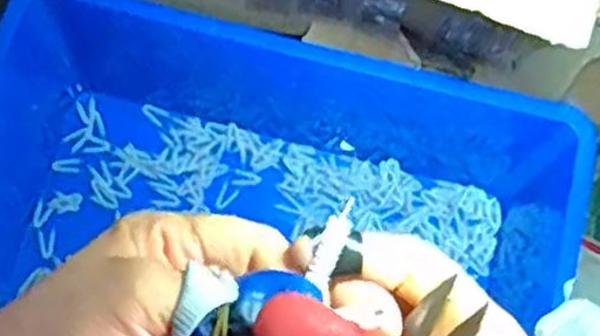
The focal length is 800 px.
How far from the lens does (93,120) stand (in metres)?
1.018

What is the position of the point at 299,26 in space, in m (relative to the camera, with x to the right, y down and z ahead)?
(-0.001, -0.145, 0.827)

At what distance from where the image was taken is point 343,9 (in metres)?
0.786

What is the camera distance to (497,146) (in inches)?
39.40

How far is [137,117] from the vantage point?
3.417ft

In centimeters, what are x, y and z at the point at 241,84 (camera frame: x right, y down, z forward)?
(-7.5, -10.7, 103.4)

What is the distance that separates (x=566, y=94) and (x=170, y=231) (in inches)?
24.67

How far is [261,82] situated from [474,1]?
63.0 cm

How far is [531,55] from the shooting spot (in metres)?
0.776

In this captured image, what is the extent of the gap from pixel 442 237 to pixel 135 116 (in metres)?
0.421

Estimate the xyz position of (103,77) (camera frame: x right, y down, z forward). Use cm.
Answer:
(-24.7, -11.4, 100.3)

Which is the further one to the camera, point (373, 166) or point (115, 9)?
point (373, 166)

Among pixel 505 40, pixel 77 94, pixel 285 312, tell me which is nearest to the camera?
pixel 285 312

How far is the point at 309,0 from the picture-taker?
0.785 meters

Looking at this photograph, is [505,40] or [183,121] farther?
[183,121]

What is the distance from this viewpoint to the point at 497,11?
1.345 ft

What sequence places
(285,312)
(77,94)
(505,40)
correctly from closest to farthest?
(285,312), (505,40), (77,94)

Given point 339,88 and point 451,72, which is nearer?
point 451,72

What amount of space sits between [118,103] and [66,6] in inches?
6.80

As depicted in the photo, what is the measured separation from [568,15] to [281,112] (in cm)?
63.0

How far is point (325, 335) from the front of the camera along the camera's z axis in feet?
0.749

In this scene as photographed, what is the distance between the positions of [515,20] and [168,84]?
0.684 metres

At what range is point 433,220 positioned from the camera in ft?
3.269
